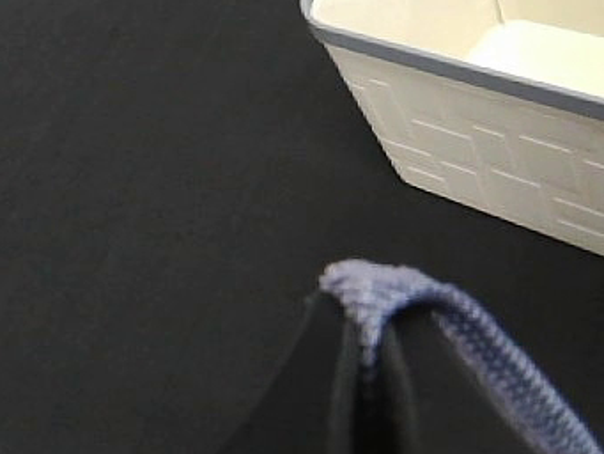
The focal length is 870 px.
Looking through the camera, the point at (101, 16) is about 1.10 meters away.
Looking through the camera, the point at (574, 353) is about 0.64 meters away.
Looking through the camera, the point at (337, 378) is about 0.09 meters away.
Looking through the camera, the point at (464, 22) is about 0.83 meters away.
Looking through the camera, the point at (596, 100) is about 0.51 meters away.
